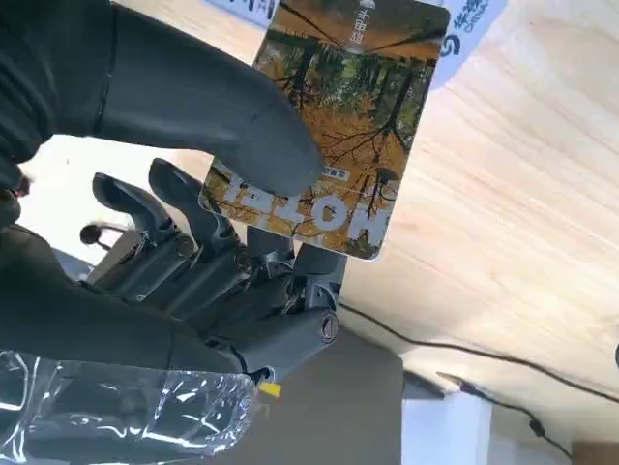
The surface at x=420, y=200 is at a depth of 27.4 cm.
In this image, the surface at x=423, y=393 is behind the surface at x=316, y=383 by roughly 15.6 cm.
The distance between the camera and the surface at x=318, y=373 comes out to 44.2 cm.
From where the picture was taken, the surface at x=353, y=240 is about 12.0 cm away.
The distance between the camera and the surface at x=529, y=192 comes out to 23.7 cm.
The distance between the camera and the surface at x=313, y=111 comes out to 12.4 cm.
